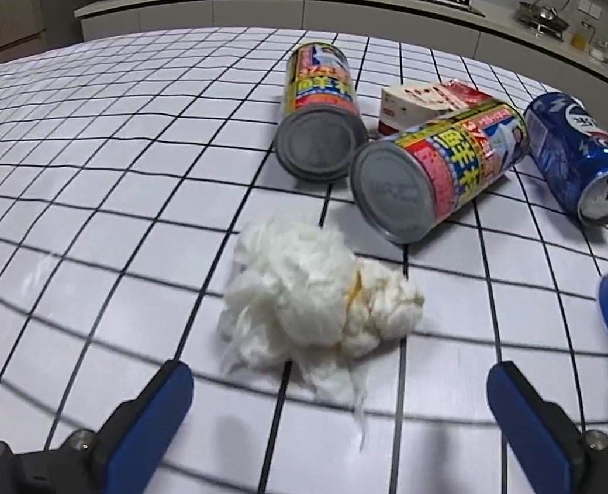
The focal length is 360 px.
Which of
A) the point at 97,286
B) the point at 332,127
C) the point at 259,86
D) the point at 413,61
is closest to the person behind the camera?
the point at 97,286

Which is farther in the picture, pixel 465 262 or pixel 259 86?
pixel 259 86

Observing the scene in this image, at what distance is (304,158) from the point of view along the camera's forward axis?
20.2cm

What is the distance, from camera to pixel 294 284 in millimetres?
116

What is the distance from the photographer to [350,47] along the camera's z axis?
1.365 feet

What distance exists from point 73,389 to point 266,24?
5.484 feet

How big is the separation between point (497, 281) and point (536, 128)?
0.510ft

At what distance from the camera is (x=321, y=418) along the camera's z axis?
12.2cm

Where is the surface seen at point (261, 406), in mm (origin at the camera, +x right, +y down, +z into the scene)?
(-17, 59, 125)

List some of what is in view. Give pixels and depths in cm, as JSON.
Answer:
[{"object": "checked counter", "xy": [55, 227], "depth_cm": 18.5}, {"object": "small carton", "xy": [417, 101], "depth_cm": 23.0}]

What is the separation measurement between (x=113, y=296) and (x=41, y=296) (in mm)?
48

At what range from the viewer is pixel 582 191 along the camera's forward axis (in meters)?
0.179

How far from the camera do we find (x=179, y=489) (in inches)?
3.97

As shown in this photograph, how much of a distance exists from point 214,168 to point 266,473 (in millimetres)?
178

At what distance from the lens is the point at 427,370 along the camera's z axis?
0.443ft

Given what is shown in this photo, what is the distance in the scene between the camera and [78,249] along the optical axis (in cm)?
17.4

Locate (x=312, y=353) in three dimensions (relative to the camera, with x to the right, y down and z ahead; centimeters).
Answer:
(0.3, 3.9, 12.7)

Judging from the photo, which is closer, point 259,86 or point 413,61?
point 259,86
